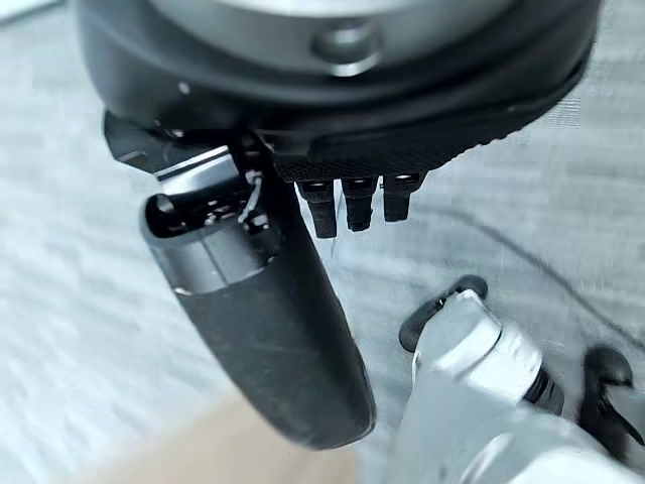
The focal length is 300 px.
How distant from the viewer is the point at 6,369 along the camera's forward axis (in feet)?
3.42

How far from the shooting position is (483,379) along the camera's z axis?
257 millimetres

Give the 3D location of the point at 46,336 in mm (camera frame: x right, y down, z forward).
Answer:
(-845, 258, 929)

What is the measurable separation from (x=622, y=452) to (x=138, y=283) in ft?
3.08

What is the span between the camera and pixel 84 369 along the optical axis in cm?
88.0

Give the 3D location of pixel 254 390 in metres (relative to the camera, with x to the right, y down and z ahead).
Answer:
(-0.019, 0.038, 0.083)

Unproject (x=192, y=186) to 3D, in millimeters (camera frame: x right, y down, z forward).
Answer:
(-27, -14, 65)

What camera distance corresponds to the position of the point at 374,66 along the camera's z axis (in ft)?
0.19

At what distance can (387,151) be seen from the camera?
0.222 ft

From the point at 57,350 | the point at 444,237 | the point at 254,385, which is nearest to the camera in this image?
the point at 254,385

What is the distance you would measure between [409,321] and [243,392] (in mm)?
511

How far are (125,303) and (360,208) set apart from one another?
86.5 centimetres

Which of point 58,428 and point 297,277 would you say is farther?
point 58,428

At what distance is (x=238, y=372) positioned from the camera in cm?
7.9

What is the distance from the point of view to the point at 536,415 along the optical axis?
163mm

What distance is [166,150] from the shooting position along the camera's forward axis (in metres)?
0.06

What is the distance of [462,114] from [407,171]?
0.02 meters

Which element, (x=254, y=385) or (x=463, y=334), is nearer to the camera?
(x=254, y=385)

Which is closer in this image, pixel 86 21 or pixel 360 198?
pixel 86 21

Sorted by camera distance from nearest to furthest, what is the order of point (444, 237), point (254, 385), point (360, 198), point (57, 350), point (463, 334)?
point (254, 385) → point (360, 198) → point (463, 334) → point (444, 237) → point (57, 350)

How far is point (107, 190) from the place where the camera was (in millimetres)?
804

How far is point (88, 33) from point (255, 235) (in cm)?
4.8

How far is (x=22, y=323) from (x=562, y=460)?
4.525 ft
